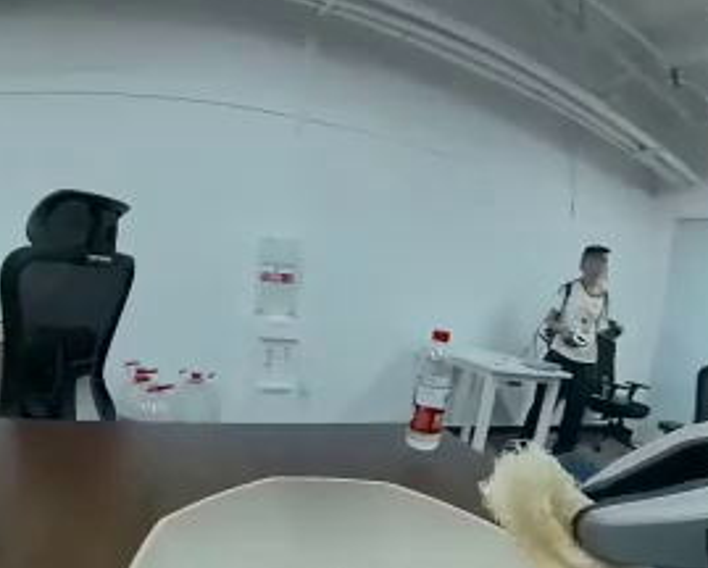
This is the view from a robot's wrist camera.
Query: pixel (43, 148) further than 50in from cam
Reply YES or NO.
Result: YES
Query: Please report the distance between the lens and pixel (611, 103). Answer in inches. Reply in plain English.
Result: From where the picture was taken, pixel (611, 103) is about 140.3in away.
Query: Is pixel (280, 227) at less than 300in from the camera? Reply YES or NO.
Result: YES
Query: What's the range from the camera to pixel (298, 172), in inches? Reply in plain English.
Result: The range from the camera to pixel (298, 172) is 109.8in.
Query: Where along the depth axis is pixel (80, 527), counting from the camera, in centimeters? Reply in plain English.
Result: Pixel (80, 527) has a depth from the camera of 31.9cm.
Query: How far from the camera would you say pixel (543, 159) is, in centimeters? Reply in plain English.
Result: Seen from the camera, pixel (543, 159) lies at a depth of 369.1cm.
